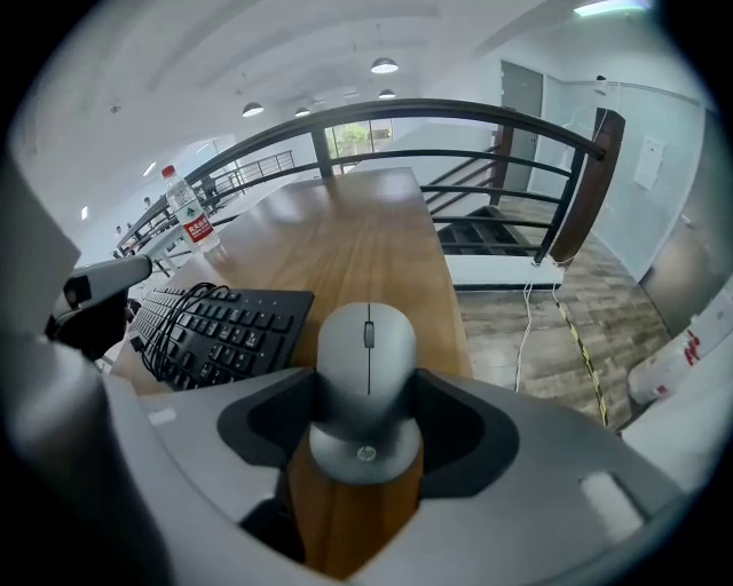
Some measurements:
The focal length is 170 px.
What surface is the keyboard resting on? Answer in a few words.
A brown wooden tabletop.

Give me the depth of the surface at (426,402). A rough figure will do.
73 mm.

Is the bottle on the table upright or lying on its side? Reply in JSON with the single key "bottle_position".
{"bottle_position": "upright"}

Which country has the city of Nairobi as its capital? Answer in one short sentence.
Nairobi is the capital of Kenya.

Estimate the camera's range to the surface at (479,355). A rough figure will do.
813 mm.

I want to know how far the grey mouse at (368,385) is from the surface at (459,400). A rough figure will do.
43 mm.

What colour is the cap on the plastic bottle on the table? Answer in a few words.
Red.

